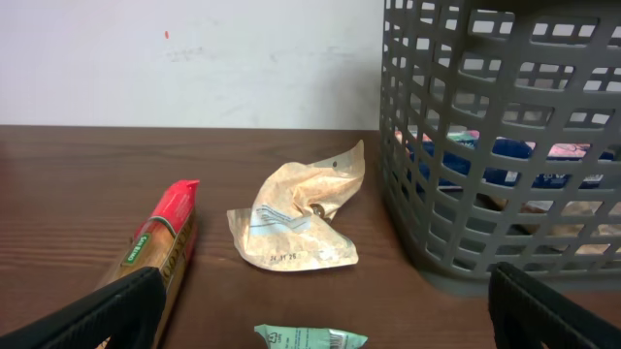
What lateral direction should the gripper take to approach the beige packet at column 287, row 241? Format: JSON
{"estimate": "left"}
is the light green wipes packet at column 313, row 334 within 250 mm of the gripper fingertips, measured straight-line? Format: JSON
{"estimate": true}
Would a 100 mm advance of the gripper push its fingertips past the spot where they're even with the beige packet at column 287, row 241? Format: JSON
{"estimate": false}
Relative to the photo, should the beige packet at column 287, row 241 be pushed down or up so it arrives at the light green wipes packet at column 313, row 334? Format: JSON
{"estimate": "down"}
